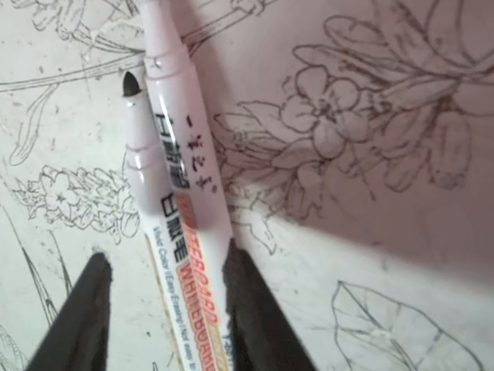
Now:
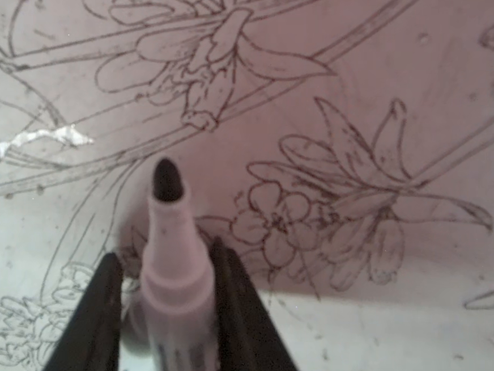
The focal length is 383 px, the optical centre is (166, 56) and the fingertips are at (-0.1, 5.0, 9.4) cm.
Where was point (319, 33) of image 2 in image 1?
out of view
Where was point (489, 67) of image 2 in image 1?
out of view
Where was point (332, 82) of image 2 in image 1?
out of view
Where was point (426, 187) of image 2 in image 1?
out of view
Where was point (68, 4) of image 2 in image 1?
out of view
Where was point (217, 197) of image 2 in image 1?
[266, 82]
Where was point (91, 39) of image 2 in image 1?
out of view
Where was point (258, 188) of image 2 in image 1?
[305, 73]
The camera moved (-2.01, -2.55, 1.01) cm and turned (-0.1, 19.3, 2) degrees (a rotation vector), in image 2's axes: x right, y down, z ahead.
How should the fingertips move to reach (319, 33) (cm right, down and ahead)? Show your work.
Match in image 1: out of view, so can't triangulate
Depth ~ 7.7 cm
Right of the camera = (x - centre x) * depth / focal length = (319 - 166) * 7.7 / 383 = 3.1 cm
Down from the camera = (y - centre y) * depth / focal length = (33 - 56) * 7.7 / 383 = -0.5 cm
From the fingertips = (right, down, depth) - fingertips = (3.1, -0.5, 7.7) - (-0.1, 5.0, 9.4) = (3.2, -5.5, -1.7) cm
Between the fingers? no
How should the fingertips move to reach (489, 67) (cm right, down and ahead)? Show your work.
Match in image 1: out of view, so can't triangulate
Depth ~ 7.5 cm
Right of the camera = (x - centre x) * depth / focal length = (489 - 166) * 7.5 / 383 = 6.3 cm
Down from the camera = (y - centre y) * depth / focal length = (67 - 56) * 7.5 / 383 = 0.2 cm
From the fingertips = (right, down, depth) - fingertips = (6.3, 0.2, 7.5) - (-0.1, 5.0, 9.4) = (6.4, -4.8, -1.9) cm
Between the fingers? no
